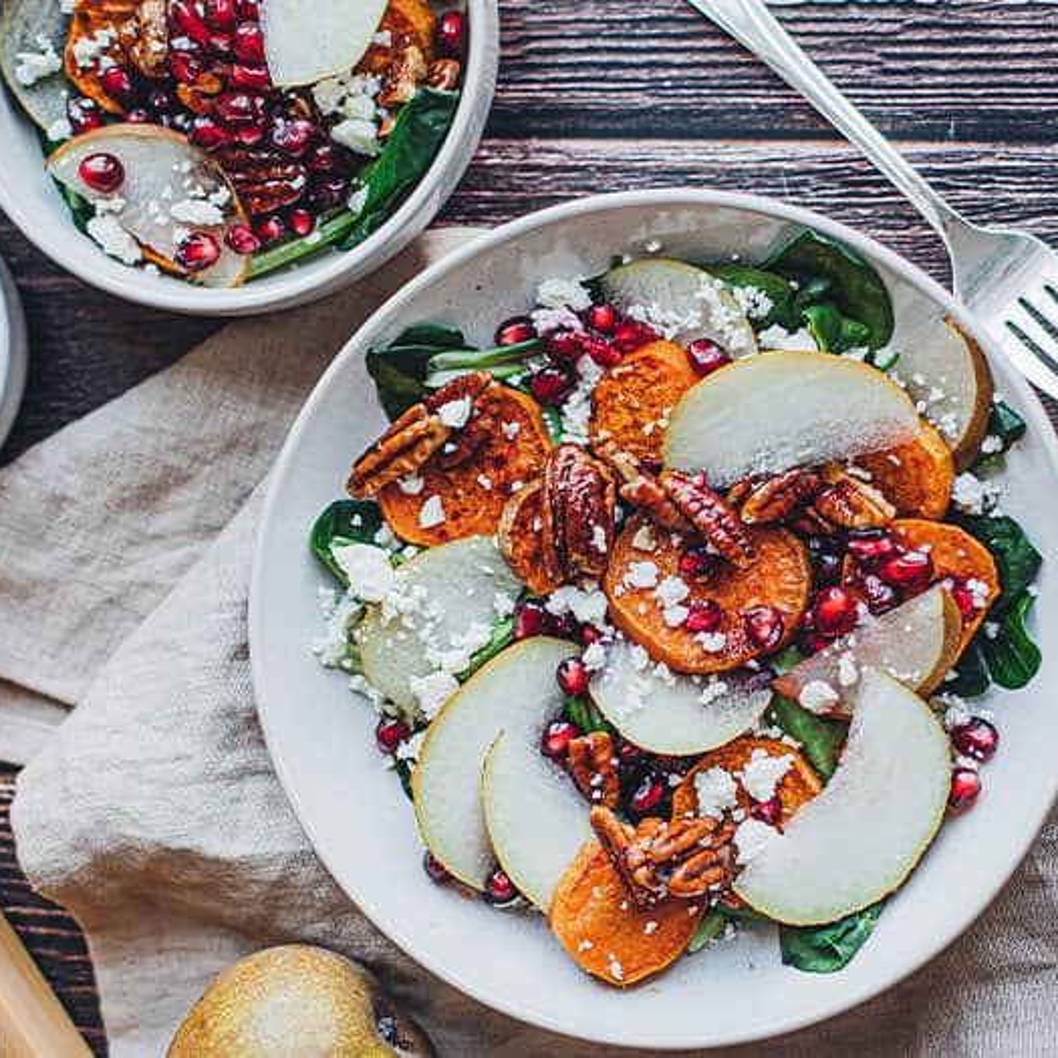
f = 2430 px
Is the large white bowl at (377, 805)'s width under 0.4 m? Answer yes or no.
Answer: Yes
In this picture, how far from the camera is the large white bowl at (377, 805) (metres)?
Answer: 0.611 m
